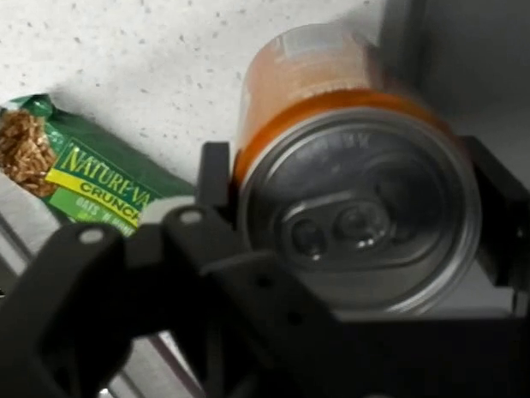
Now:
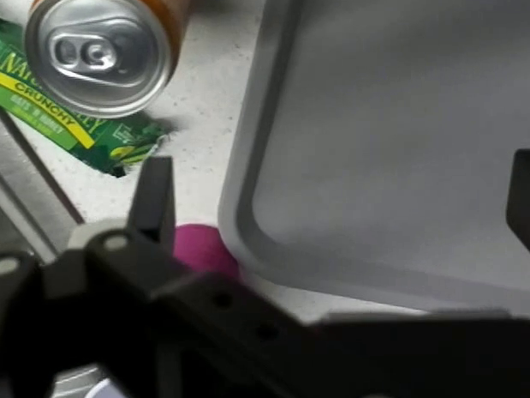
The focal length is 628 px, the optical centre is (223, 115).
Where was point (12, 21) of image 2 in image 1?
[73, 111]
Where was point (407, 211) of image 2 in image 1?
out of view
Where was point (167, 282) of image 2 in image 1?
on the gripper
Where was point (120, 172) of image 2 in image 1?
hidden
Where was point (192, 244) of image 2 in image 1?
hidden
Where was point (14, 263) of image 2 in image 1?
on the gripper
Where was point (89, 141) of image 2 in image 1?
hidden
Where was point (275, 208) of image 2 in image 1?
hidden
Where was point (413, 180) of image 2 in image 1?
out of view
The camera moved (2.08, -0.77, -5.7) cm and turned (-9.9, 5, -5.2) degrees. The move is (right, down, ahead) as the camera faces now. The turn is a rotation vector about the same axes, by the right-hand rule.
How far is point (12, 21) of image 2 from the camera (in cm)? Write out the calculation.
In image 1: (73, 111)
Lens distortion: small
Without the rotation = (73, 111) rotated by (9.9, -5, 5.2) degrees = (16, -17)
Disparity in y = -17 - 21 = -38 px
Pixels from centre = -17 - 115 = -132 px
Depth = (focal length * move down - pixels from centre * move ahead) / disparity = (628 * (-0.77) - (-132) * (-5.7)) / (-38) = (-483.56 - 752.4) / (-38) = -1235.96 / (-38) = 32.5 cm
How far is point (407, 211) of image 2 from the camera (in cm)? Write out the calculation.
In image 1: out of view, so can't triangulate
Depth by eye: about 38.4 cm
